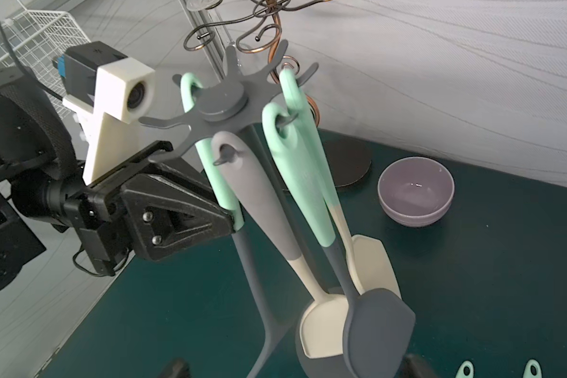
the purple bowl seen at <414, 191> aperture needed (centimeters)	12
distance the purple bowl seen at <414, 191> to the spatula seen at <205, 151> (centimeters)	45
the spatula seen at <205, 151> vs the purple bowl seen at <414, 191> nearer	spatula
